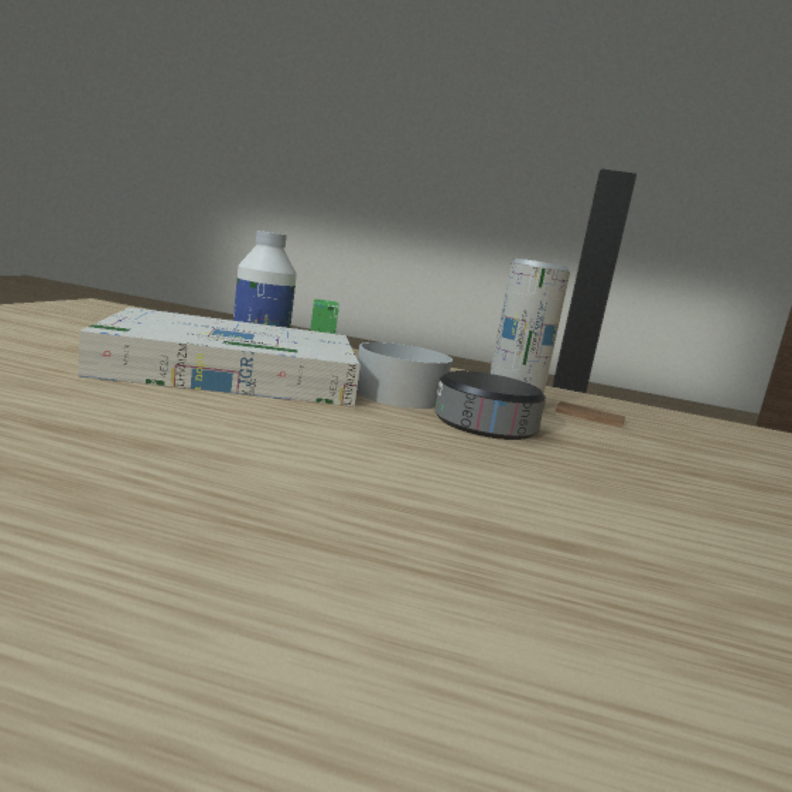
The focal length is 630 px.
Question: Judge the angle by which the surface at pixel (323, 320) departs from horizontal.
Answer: 90°

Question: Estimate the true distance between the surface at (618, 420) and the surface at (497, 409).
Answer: 16.9 cm

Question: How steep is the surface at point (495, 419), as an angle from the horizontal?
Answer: 90°

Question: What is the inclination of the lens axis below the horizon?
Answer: 13°

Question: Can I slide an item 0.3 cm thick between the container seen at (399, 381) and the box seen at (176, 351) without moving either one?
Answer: yes

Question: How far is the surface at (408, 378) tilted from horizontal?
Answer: 87°

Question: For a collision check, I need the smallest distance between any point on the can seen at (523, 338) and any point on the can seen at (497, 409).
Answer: 2.9 cm

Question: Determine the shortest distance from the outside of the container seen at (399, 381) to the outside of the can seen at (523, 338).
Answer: 4.8 cm

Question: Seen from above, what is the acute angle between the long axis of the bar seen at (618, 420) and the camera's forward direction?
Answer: 68°

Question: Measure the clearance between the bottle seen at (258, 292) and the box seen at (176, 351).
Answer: 2.5 cm

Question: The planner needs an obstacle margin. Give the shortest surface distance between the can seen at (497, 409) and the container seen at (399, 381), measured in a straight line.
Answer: 0.5 cm

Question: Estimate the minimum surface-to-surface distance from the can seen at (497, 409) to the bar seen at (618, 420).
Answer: 7.3 cm

